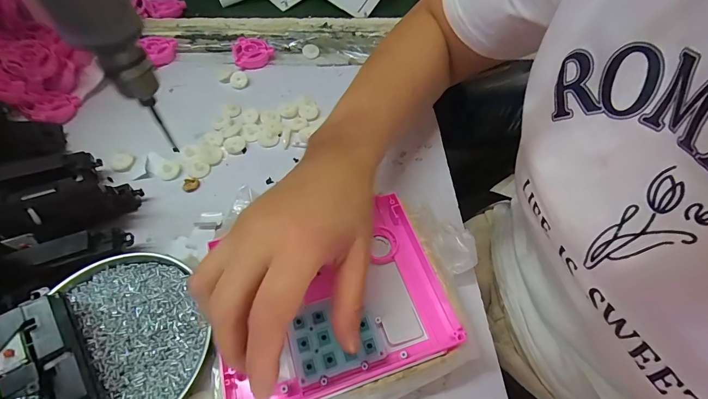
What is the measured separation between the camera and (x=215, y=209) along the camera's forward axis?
339 mm

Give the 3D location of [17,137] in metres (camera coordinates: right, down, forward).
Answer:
(-0.340, -0.063, 0.344)

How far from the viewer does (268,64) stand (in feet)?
1.57

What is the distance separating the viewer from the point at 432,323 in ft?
0.82

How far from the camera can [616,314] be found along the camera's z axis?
0.19 meters

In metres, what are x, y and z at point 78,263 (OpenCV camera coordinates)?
(-0.220, 0.051, 0.272)

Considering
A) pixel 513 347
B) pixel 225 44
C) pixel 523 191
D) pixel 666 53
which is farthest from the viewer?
pixel 225 44

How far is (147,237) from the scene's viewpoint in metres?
0.32

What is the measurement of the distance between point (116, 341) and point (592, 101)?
366 mm

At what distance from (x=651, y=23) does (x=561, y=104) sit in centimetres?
5.6

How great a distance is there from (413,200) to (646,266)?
208 mm

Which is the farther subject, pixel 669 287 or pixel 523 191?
pixel 523 191

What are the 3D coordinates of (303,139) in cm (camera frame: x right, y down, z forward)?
(-5.8, -6.9, 39.0)

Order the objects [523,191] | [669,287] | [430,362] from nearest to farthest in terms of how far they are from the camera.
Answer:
[669,287] → [430,362] → [523,191]

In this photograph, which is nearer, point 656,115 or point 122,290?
point 656,115

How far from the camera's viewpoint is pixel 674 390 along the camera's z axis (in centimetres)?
17.5

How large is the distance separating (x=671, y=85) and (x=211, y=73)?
1.542ft

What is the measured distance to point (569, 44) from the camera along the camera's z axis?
220mm

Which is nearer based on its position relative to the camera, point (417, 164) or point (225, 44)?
point (417, 164)

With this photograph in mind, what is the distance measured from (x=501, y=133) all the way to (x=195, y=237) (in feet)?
3.13

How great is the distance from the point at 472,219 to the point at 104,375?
15.19 inches

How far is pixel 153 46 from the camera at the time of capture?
0.46 metres

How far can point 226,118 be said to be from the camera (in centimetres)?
40.3
